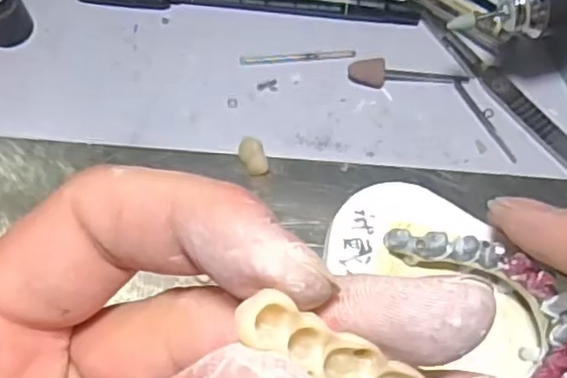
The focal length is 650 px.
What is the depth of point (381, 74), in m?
0.239
